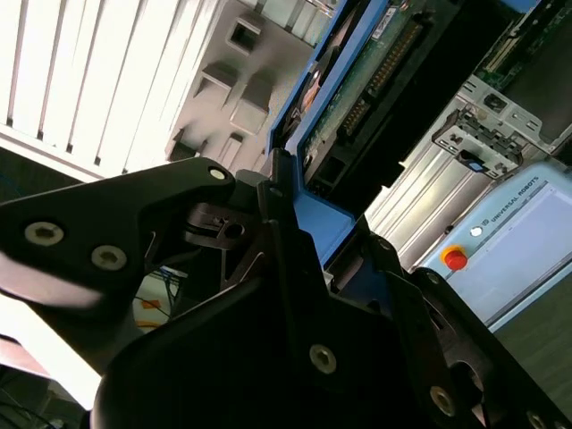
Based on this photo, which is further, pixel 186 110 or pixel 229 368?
pixel 186 110

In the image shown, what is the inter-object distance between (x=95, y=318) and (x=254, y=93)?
1.092 ft

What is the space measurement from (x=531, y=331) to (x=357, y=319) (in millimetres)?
2320

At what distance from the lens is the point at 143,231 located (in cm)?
8.5

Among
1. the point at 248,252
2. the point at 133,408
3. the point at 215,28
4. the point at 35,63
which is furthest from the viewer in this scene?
the point at 35,63

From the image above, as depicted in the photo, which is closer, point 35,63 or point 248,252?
point 248,252

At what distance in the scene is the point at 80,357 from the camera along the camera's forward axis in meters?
0.062

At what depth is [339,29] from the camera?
20.5 centimetres

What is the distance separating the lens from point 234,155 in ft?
1.574

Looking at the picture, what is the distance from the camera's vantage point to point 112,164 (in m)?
0.506

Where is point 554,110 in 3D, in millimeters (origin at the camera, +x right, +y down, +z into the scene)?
(253, -96, 329)

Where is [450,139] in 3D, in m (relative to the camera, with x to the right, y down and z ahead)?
(0.161, -0.070, 0.341)

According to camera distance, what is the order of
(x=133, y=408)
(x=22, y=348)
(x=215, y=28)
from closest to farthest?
(x=133, y=408) → (x=22, y=348) → (x=215, y=28)

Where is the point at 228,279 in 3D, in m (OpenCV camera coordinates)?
(-0.017, 0.020, 0.107)

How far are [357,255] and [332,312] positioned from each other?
5.3 centimetres

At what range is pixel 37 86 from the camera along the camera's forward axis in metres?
0.451

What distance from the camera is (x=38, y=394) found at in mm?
1948

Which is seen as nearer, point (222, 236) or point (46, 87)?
point (222, 236)

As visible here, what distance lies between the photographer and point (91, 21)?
412 mm

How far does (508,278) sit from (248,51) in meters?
0.520

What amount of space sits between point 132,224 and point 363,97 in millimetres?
86

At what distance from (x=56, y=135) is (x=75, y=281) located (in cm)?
52.0

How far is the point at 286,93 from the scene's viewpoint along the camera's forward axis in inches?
17.36
